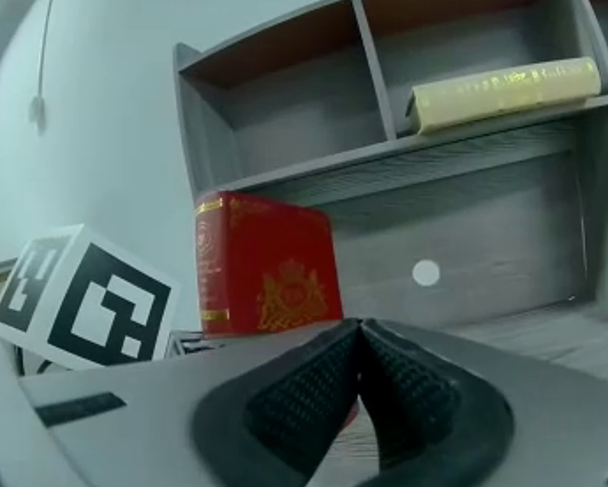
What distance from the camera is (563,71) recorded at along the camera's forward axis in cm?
15.0

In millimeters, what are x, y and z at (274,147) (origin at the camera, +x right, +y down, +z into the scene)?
(-59, -173, 473)

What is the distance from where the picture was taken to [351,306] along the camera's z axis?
0.508 meters

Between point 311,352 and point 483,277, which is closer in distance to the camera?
point 311,352

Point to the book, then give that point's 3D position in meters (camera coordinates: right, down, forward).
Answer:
(270,265), at (-0.032, 0.021, 0.267)

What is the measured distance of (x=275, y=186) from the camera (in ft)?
1.563

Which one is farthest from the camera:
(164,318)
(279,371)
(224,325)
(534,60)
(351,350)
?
(534,60)

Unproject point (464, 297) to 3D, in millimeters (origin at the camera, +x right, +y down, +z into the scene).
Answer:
(274, 106, 418)

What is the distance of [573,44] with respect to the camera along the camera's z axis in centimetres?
17.5

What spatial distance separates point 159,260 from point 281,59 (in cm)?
55.3

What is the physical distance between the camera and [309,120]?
17.13 inches

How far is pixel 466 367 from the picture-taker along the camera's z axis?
0.066 m

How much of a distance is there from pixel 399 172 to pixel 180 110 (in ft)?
1.181

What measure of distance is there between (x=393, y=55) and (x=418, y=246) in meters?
0.329

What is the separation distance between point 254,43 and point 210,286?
33.6 centimetres

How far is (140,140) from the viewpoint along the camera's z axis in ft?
2.011

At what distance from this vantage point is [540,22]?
0.220 m

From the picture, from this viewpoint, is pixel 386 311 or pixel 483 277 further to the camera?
pixel 386 311
